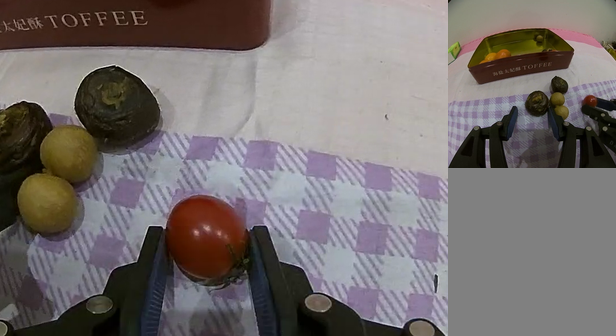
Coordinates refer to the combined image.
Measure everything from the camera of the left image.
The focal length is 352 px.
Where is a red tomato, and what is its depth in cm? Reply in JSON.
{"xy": [206, 237], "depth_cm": 10.7}
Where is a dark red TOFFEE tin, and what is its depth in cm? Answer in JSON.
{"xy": [106, 25], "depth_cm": 17.6}
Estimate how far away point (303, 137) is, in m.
0.149
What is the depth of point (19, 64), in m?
0.192
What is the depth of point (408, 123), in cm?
14.7
